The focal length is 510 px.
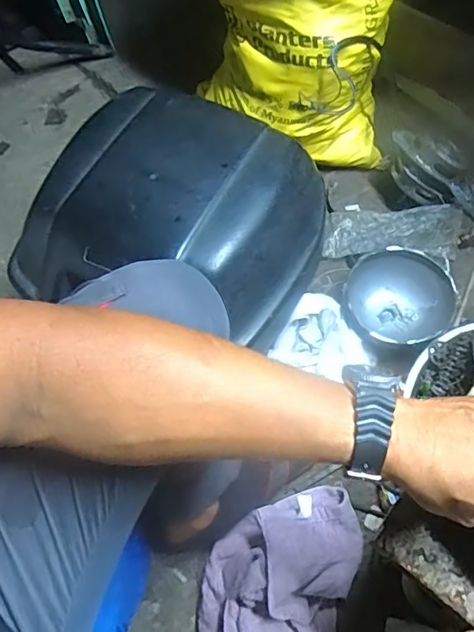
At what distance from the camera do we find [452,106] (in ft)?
2.926

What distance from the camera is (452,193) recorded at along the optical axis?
84.2 centimetres

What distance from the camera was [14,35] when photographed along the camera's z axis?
1169 millimetres

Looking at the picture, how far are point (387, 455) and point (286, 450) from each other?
0.209ft

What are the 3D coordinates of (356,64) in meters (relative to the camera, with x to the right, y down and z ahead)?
(0.196, -0.406, 0.795)

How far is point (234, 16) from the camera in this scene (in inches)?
32.39

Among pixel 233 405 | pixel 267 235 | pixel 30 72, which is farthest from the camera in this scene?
pixel 30 72

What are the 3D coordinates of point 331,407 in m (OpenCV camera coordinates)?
(0.062, 0.058, 0.326)

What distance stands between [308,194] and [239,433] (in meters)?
0.446

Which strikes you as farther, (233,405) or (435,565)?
(435,565)

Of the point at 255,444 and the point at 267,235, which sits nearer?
the point at 255,444

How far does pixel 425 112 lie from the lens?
93.4cm

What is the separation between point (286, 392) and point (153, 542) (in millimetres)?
506

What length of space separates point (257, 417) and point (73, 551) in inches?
8.79

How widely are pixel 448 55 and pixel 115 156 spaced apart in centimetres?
63.7

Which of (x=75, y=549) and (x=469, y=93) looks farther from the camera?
(x=469, y=93)

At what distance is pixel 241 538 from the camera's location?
2.431ft

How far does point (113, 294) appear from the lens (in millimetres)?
397

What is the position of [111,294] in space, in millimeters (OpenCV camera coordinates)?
(-91, -17, 397)

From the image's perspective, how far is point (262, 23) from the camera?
793mm

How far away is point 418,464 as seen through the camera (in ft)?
1.044

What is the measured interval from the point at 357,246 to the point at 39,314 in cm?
67.3

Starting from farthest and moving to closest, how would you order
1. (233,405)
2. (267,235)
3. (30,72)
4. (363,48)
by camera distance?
(30,72) → (363,48) → (267,235) → (233,405)
